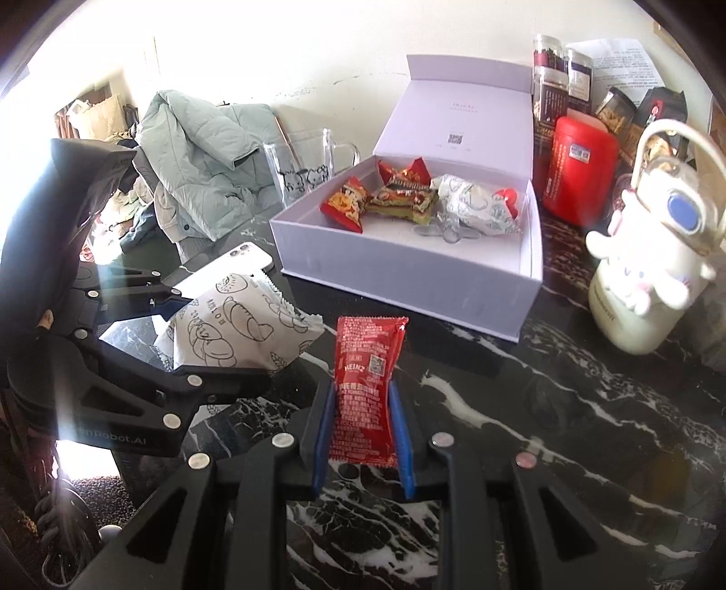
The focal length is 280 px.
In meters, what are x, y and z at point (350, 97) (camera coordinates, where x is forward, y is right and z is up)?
(0.600, -0.026, 0.600)

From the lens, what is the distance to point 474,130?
0.311 m

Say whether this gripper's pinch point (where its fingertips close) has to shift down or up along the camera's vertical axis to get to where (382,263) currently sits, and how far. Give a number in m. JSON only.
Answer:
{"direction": "up", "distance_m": 0.074}

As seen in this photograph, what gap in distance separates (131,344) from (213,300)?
191mm

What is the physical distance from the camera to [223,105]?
0.838m

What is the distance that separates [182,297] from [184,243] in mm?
724

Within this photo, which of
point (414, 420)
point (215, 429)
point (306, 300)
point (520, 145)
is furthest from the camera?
point (520, 145)

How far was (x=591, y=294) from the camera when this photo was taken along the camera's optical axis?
0.614 ft

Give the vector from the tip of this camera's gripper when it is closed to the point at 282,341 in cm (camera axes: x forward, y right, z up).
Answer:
(1.8, -4.4, 2.2)

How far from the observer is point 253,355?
0.140m

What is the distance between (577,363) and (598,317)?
0.050 meters

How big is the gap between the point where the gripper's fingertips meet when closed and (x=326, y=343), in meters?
0.084

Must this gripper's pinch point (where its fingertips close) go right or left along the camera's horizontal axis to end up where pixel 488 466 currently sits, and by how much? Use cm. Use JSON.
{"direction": "right", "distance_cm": 3.6}

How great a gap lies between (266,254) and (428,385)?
0.706 feet

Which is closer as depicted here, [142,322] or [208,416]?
[208,416]

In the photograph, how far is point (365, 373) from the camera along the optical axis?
0.127 m

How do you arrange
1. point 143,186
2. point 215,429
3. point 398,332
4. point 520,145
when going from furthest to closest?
1. point 143,186
2. point 520,145
3. point 215,429
4. point 398,332

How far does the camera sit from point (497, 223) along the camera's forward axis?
253mm

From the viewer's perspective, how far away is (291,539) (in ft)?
0.373

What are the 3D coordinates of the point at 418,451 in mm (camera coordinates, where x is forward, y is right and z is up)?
(73, 17, -40)

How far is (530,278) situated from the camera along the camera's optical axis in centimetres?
15.1

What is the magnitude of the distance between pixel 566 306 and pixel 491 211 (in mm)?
119

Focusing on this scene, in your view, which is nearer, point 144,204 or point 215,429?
point 215,429

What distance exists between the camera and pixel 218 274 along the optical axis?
0.273 metres

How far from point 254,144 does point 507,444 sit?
91.8 centimetres

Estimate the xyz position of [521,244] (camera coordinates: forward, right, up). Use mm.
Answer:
(268, 180, 78)

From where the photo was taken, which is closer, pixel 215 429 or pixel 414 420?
pixel 414 420
